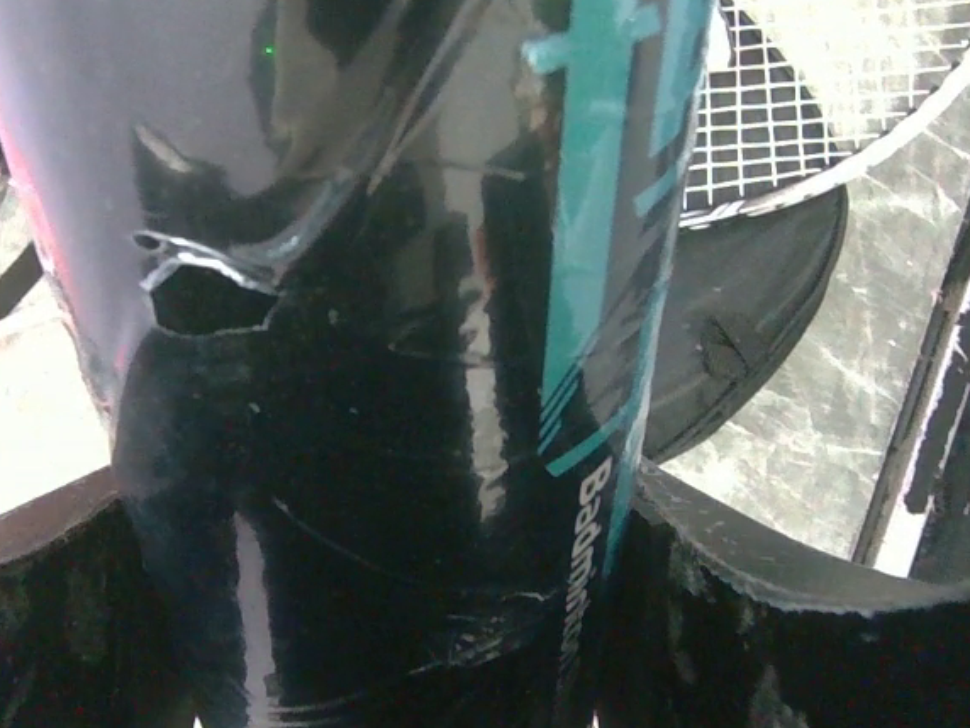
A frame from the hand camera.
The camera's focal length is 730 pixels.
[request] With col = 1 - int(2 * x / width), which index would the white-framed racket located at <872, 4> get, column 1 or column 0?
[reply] Column 0
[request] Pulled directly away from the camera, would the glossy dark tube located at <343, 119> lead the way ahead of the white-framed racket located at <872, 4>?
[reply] No
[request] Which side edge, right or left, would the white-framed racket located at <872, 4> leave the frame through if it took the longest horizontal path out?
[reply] Left
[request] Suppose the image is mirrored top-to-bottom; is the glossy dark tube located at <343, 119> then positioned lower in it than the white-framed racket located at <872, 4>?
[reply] No
